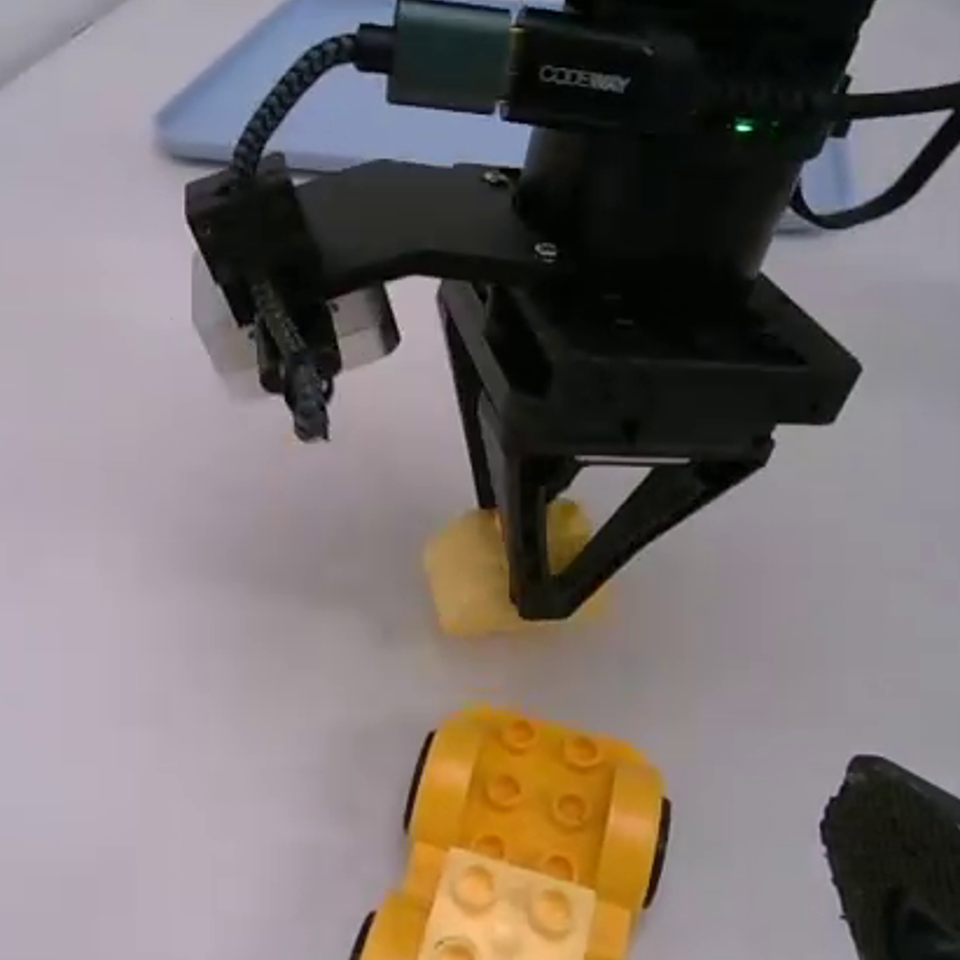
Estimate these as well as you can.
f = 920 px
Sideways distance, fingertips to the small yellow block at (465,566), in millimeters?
24 mm to the right, more or less.

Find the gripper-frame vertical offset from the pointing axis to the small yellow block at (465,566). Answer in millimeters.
The up/down offset of the small yellow block at (465,566) from the tool axis, in the gripper's frame, is 66 mm down.

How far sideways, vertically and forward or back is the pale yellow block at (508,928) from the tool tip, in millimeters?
The pale yellow block at (508,928) is 25 mm to the right, 89 mm down and 54 mm forward.

